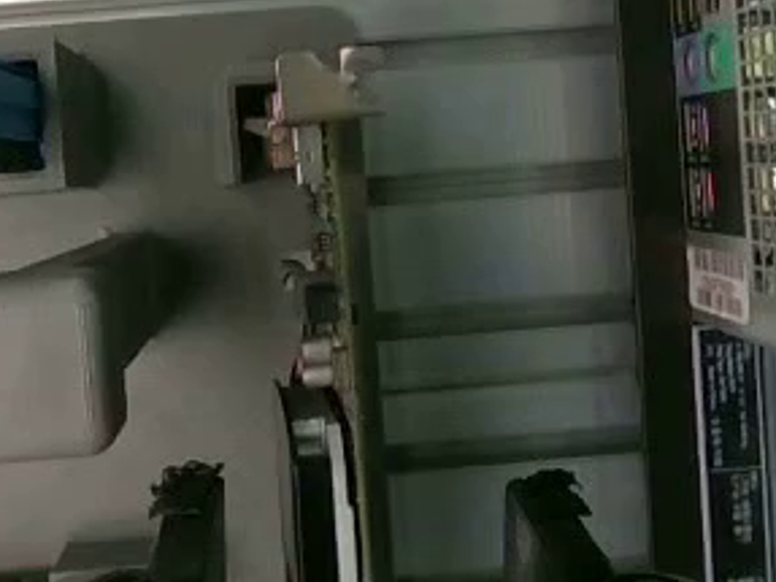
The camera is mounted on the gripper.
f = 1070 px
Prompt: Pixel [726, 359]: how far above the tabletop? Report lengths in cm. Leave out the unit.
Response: 1.5

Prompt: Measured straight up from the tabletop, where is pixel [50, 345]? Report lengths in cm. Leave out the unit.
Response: 14.6

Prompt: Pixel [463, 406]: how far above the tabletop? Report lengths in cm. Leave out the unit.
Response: 0.0

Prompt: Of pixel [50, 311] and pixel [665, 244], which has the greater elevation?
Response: pixel [50, 311]

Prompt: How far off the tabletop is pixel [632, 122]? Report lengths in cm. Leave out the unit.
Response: 1.6

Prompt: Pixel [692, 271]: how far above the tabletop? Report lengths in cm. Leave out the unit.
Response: 2.0

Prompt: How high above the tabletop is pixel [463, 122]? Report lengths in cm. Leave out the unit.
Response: 0.0

